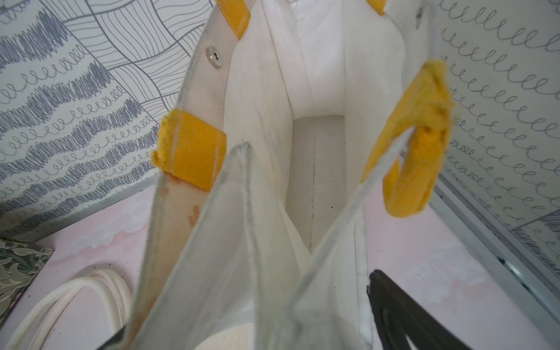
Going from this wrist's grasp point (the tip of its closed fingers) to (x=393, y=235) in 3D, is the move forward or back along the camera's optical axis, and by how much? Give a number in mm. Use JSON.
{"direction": "forward", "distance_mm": 154}

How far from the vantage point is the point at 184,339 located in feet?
0.238

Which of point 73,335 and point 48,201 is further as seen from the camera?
point 48,201

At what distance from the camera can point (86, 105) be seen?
0.953 feet

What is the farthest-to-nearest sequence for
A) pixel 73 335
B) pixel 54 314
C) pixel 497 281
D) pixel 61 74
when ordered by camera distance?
pixel 54 314 > pixel 73 335 > pixel 61 74 > pixel 497 281

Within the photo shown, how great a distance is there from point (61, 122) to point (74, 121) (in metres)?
0.015

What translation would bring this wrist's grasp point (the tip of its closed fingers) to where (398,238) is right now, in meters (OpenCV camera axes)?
(0.152, 0.028, 0.151)

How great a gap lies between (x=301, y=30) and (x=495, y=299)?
0.339 metres

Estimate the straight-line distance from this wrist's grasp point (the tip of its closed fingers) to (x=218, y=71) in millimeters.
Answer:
134

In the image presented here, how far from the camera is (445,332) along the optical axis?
0.199 feet

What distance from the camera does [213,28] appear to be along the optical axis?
0.480ft

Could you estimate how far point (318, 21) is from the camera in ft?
0.732

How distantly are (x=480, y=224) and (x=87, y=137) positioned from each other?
1.921ft

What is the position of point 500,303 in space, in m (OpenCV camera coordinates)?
(0.225, 0.124, 0.197)

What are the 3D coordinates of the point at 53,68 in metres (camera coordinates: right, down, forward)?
(-0.286, -0.122, 0.250)

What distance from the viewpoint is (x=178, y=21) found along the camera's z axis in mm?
261

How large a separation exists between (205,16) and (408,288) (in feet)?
1.333

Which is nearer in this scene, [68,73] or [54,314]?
[68,73]

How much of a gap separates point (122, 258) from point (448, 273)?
1.506 feet

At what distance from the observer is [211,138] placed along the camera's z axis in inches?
4.38

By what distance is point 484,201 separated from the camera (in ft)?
0.921

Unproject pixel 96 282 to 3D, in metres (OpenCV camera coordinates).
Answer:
(-0.278, 0.160, 0.301)

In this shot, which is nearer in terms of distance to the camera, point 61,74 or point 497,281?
point 497,281

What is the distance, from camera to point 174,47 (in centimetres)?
28.0

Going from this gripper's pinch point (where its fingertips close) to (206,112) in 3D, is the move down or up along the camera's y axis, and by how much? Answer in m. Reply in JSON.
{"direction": "up", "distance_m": 0.083}

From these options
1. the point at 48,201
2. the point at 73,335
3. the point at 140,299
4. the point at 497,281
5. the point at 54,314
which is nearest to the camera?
the point at 140,299
